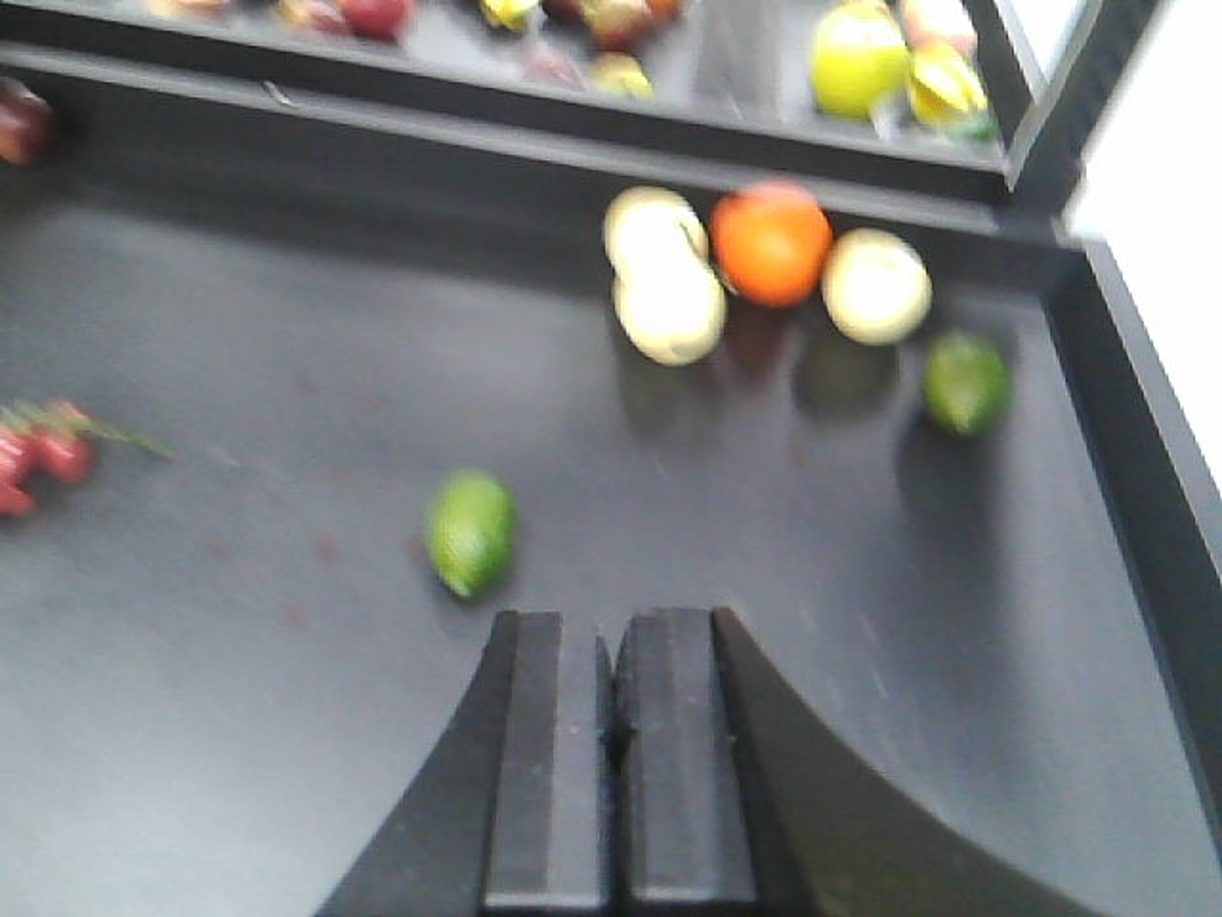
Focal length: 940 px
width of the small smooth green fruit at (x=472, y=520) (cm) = 5.1
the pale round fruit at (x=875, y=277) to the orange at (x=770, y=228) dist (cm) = 9.3
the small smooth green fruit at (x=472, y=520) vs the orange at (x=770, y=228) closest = small smooth green fruit
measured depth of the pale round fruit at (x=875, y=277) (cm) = 74.8
